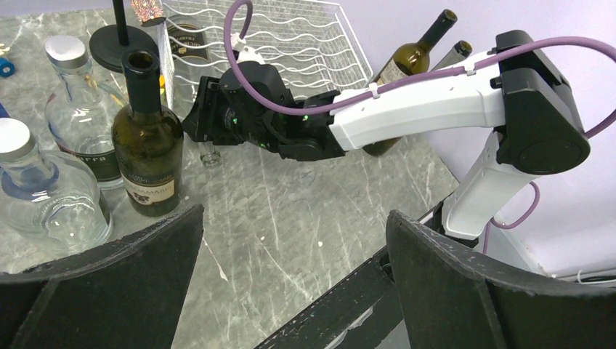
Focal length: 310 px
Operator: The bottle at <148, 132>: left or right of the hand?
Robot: Left, judging by the image.
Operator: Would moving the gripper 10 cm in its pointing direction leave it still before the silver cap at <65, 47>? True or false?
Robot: True.
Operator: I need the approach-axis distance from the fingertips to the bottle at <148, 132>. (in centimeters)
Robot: 16.0 cm from the fingertips.
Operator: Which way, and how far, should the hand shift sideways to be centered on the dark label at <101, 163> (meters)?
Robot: Approximately 0.266 m left.
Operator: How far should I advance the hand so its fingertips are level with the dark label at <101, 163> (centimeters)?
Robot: 18.8 cm forward.
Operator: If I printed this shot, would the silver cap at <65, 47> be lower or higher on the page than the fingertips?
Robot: The silver cap at <65, 47> is higher in the shot.
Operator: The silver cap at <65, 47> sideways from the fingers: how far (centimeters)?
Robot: 23.1 cm left to line up with the silver cap at <65, 47>.
